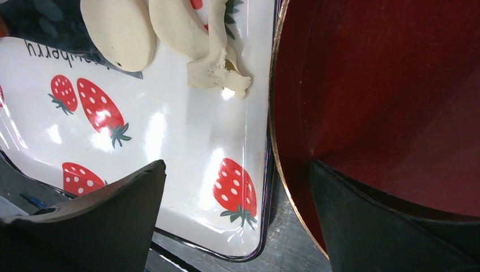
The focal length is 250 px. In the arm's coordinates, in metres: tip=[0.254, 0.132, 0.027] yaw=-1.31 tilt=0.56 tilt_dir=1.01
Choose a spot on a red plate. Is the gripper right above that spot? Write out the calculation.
Red plate: pixel (375, 99)
Spot straight below the gripper: (248, 150)
Error right in the picture ≈ 0.067 m
Error up in the picture ≈ 0.044 m
Picture right, in the arm's axes = (cos(yaw), sin(yaw)) = (cos(-1.31), sin(-1.31)) = (0.258, -0.966)
Picture up, in the arm's axes = (-sin(yaw), cos(yaw)) = (0.966, 0.258)
Move = error right · picture right + error up · picture up = 0.067 · (0.258, -0.966) + 0.044 · (0.966, 0.258) = (0.060, -0.053) m
Target = tip + move = (0.254, 0.132) + (0.060, -0.053) = (0.314, 0.079) m
Distance to move = √(0.060² + (-0.053)²) = 0.080 m
Lined up (within 0.02 m)? 0.080 ≥ 0.02, so no
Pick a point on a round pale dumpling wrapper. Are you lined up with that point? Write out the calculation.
Round pale dumpling wrapper: pixel (115, 18)
Spot straight below the gripper: (248, 150)
Error right in the picture ≈ -0.094 m
Error up in the picture ≈ 0.079 m
Picture right, in the arm's axes = (cos(yaw), sin(yaw)) = (cos(-1.31), sin(-1.31)) = (0.258, -0.966)
Picture up, in the arm's axes = (-sin(yaw), cos(yaw)) = (0.966, 0.258)
Move = error right · picture right + error up · picture up = -0.094 · (0.258, -0.966) + 0.079 · (0.966, 0.258) = (0.052, 0.111) m
Target = tip + move = (0.254, 0.132) + (0.052, 0.111) = (0.306, 0.243) m
Distance to move = √(0.052² + 0.111²) = 0.123 m
Lined up (within 0.02 m)? 0.123 ≥ 0.02, so no
